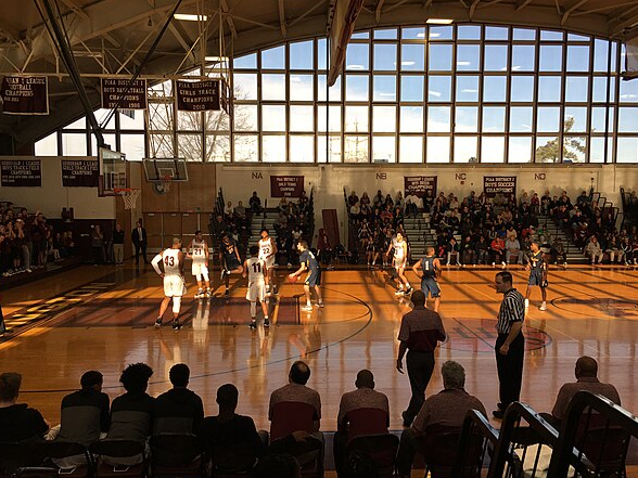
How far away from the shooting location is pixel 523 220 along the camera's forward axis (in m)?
25.5

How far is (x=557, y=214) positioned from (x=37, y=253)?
2140cm

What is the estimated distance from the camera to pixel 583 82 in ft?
92.5

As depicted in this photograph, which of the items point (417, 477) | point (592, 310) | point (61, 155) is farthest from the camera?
point (61, 155)

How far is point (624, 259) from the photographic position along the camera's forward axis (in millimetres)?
23960

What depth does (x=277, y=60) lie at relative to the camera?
89.9 feet

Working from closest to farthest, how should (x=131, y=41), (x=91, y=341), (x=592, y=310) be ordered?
1. (x=91, y=341)
2. (x=592, y=310)
3. (x=131, y=41)

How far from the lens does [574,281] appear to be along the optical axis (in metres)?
18.9

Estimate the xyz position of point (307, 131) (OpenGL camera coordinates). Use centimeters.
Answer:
(-54, 506, -2783)

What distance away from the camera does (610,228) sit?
25.7m

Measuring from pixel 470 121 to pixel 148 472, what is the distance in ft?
85.7

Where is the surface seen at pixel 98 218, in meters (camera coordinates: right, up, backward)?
(-9.22, 0.86, -24.67)

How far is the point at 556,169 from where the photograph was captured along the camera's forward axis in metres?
28.2

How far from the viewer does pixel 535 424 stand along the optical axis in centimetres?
247

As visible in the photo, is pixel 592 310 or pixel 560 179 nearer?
pixel 592 310

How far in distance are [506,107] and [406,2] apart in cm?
680

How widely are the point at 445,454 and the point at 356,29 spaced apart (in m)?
26.1

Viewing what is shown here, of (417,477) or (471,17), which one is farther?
(471,17)

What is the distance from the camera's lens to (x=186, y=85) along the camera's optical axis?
16.7 meters

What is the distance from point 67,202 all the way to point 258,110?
9.34 meters

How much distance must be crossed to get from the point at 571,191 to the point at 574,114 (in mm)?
3665

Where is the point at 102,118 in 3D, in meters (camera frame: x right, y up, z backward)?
(-9.91, 5.51, -27.05)

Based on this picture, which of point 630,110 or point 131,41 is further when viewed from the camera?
point 630,110
